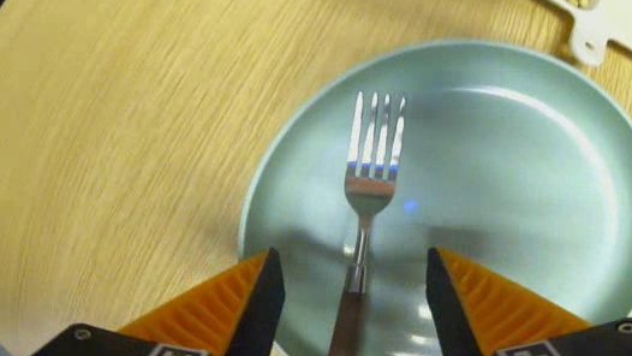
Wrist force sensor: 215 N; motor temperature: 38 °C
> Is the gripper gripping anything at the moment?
No, its fingers are open and it doesn't appear to be gripping anything.
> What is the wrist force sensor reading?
215 N
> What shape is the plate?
The plate is round.
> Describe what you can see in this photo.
A metal fork with a dark handle lies on a pale green plate, which sits on a light wood-grain surface. Two black and orange gripper fingers come in from the bottom, and part of a whitish object shows in the top right corner.
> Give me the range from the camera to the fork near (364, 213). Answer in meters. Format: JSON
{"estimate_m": 0.189}
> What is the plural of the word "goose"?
Geese
